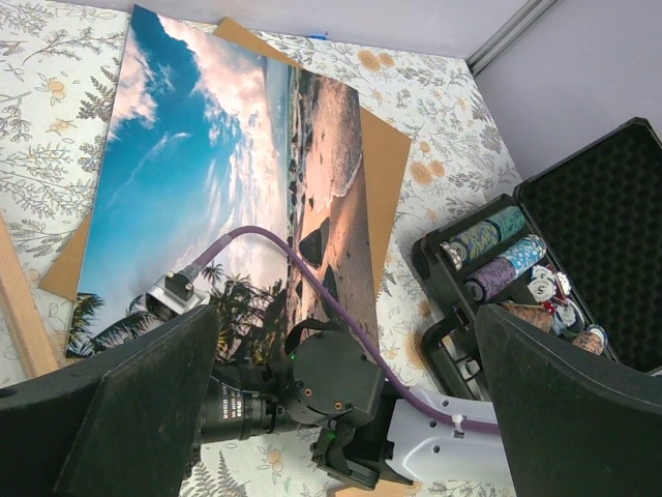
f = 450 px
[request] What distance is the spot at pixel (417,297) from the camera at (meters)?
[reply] 0.560 m
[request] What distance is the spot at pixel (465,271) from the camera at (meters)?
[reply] 0.545 m
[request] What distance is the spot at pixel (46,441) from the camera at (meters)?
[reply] 0.068 m
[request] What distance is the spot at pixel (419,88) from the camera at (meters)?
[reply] 0.738 m
